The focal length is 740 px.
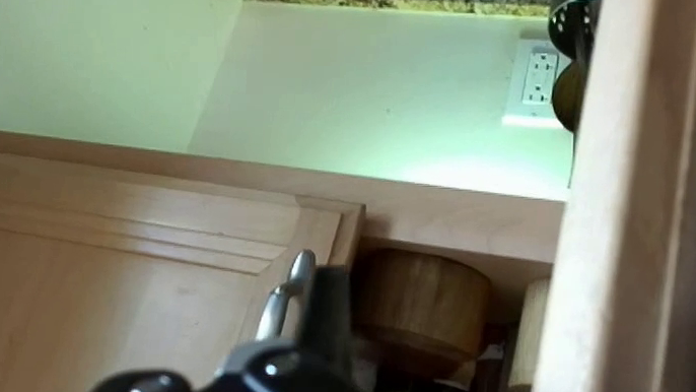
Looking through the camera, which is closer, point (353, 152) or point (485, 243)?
point (485, 243)

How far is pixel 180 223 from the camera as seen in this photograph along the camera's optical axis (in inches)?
20.40

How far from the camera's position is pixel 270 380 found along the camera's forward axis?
0.112 metres

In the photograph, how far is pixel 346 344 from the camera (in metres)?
0.150

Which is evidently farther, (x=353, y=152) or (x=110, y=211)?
(x=353, y=152)

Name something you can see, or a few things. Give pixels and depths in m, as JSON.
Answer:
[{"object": "cupboard door", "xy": [618, 202], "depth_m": 0.134}]

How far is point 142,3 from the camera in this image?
84.7 centimetres

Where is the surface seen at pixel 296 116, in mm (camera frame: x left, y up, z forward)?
(61, 97, 927)

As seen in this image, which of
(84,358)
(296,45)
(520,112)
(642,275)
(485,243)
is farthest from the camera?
(296,45)

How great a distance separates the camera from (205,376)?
0.466 m

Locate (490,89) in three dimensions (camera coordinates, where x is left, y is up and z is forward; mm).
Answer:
(-166, 123, 861)

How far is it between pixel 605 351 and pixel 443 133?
74.1 centimetres

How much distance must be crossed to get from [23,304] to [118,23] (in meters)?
0.385

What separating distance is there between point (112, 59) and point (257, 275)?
1.389ft

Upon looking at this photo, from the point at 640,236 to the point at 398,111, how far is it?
0.761m

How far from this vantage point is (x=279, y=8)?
1008mm

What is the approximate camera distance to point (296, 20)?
992 millimetres

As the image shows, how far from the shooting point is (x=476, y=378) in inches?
21.34
